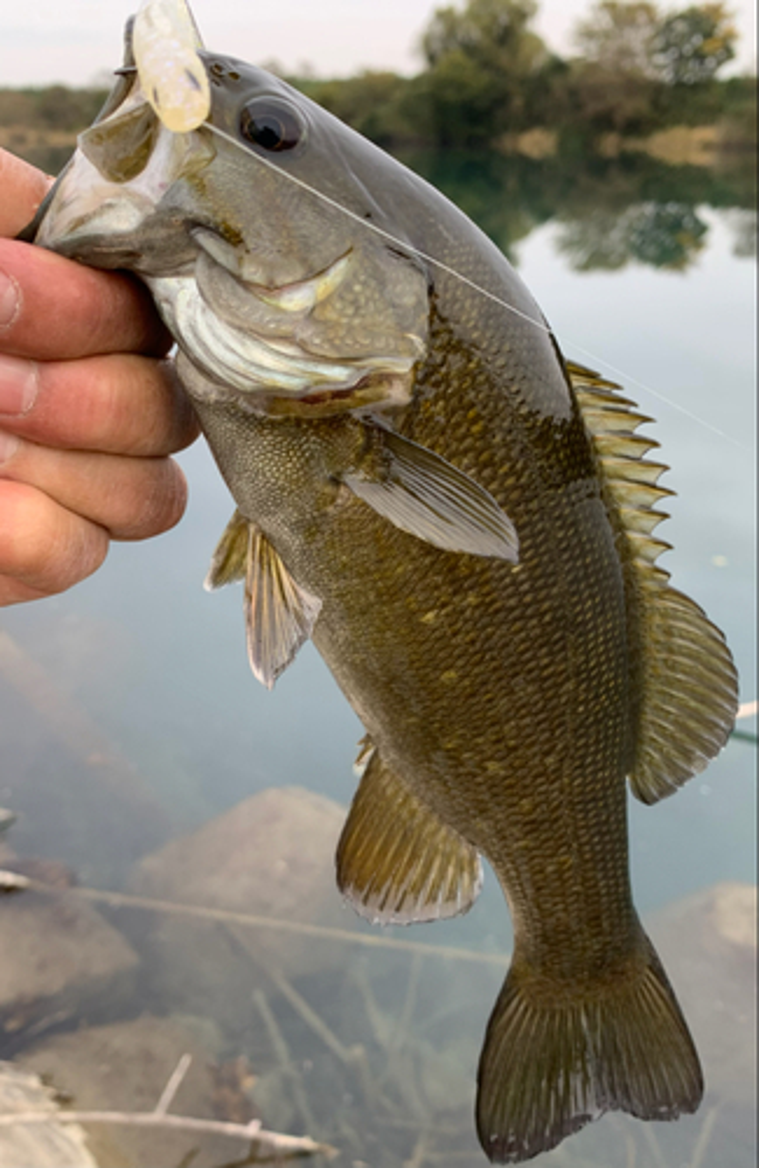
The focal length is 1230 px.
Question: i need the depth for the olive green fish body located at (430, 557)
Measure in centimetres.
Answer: ~24 centimetres

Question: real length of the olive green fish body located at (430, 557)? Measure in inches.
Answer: ~9 inches

